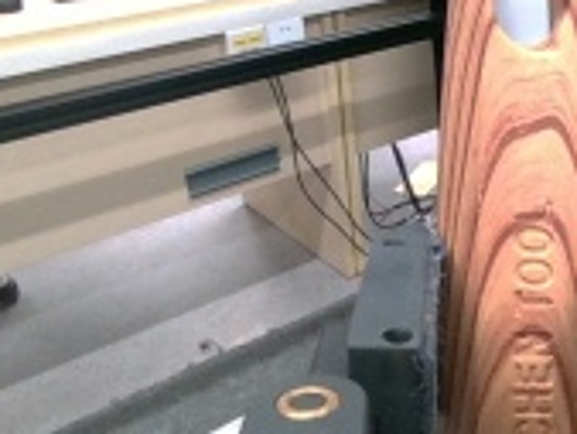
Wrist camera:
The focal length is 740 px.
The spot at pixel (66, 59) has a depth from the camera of 1.36 metres.
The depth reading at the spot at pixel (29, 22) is 1.44 metres.
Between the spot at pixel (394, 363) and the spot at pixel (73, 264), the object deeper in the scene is the spot at pixel (73, 264).
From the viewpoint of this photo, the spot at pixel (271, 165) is 1.71 metres away.
